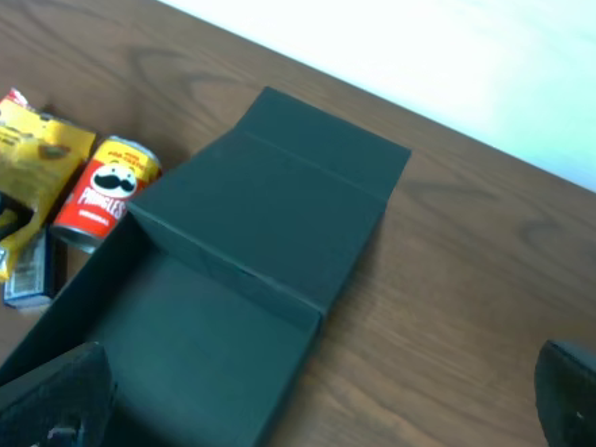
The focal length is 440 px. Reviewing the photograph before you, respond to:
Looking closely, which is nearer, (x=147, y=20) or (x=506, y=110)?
(x=506, y=110)

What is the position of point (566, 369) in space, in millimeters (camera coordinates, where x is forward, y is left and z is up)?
(78, -50, -27)

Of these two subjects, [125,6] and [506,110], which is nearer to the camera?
[506,110]

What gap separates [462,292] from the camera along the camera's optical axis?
44.7 centimetres

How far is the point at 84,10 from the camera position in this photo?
1.989 feet

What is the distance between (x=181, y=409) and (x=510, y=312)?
331 mm

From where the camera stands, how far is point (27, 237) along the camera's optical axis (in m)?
0.417

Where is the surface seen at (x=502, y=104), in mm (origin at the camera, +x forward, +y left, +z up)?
(490, -235, 137)

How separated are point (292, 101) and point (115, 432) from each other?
1.310 ft

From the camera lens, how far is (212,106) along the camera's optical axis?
540mm

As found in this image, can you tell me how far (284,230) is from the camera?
1.366 ft

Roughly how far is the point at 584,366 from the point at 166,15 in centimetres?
65.9

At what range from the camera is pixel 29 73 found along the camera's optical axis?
55.6cm

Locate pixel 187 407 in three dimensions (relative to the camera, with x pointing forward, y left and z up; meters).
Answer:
(0.396, 0.098, -0.164)

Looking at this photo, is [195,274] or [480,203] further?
[480,203]

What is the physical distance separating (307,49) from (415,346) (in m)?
0.389

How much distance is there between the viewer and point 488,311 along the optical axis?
0.439 meters

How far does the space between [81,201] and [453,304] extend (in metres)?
0.370

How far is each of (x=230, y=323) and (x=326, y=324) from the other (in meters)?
0.093

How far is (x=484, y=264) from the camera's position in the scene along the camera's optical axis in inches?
18.13

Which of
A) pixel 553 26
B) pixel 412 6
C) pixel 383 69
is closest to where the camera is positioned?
pixel 553 26

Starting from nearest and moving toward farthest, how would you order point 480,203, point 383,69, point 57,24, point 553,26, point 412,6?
point 553,26 < point 412,6 < point 480,203 < point 383,69 < point 57,24

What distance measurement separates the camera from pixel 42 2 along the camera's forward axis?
0.612 meters
